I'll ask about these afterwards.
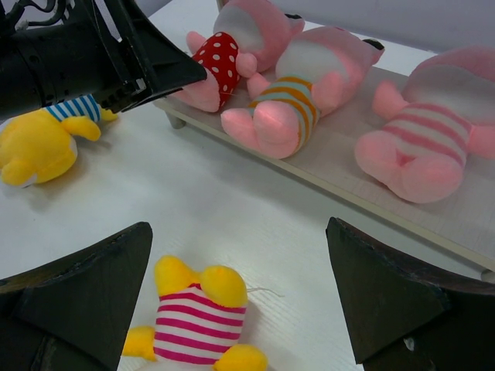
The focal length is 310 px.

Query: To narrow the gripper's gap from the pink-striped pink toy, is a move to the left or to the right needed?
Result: Right
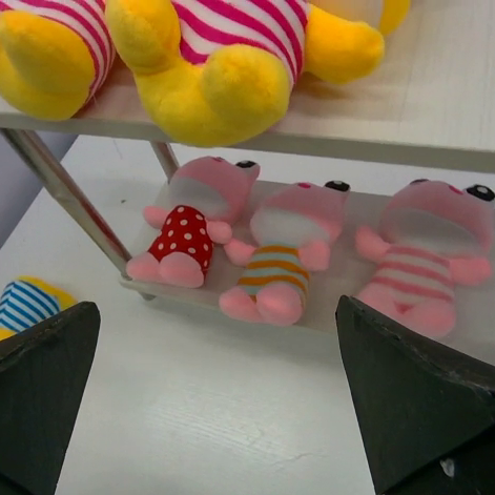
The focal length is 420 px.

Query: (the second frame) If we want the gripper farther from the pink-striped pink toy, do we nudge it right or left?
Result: Left
